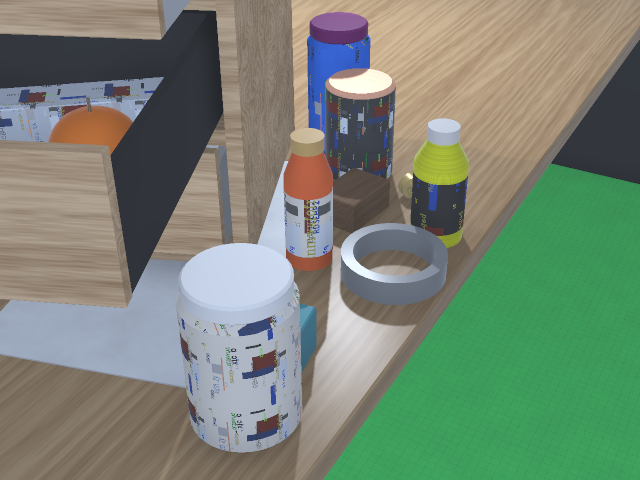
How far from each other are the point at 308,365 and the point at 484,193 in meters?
0.33

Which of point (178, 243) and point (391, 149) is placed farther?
point (391, 149)

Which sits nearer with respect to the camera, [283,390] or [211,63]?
[283,390]

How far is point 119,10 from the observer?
568 millimetres

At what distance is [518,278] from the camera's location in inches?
74.18

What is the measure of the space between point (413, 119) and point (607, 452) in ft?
2.40

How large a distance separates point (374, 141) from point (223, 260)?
1.173 ft

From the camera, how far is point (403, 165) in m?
0.99

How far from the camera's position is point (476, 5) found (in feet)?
4.75

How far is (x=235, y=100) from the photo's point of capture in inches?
28.76

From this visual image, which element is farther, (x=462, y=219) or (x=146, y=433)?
(x=462, y=219)

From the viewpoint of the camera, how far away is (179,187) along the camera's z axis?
25.58 inches

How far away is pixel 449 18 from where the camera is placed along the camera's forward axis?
1.40 metres

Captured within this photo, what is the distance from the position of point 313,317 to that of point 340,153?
27.3cm

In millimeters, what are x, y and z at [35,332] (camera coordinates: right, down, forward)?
(-242, 79, 743)

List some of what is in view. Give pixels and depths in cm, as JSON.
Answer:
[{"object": "jar", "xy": [241, 346], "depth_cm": 56.7}]

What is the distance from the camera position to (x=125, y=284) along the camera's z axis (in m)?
0.53

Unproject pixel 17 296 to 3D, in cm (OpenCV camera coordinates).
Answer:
(-18.9, 3.5, 54.5)
